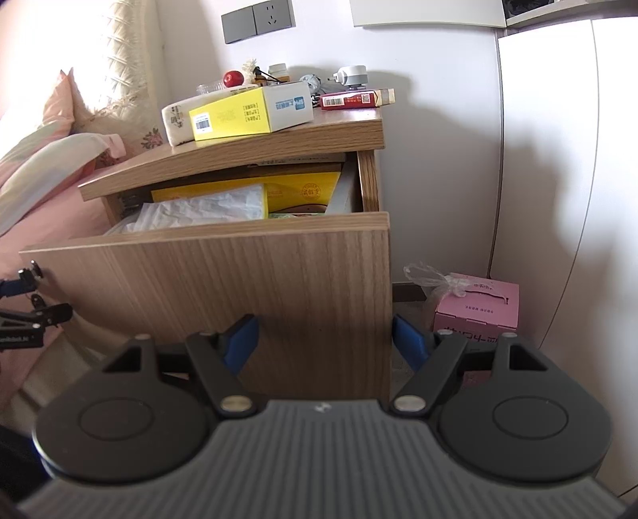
depth of the spot at [377, 174]
Answer in centimeters.

About 26.5 cm from the camera.

depth of the spot at [420, 139]
Answer in centimeters.

About 64.7 cm from the camera.

depth of the spot at [258, 133]
Answer in centimeters.

About 24.3 cm from the camera.

depth of the spot at [432, 292]
Answer in centimeters.

About 54.3 cm from the camera.

depth of the spot at [534, 114]
Answer in centimeters.

About 41.1 cm from the camera.

depth of the spot at [336, 15]
Answer in centimeters.

About 51.9 cm from the camera.

Estimate how far from the lens the spot at [355, 24] is. Answer in centimeters.

It's 50.9 cm away.

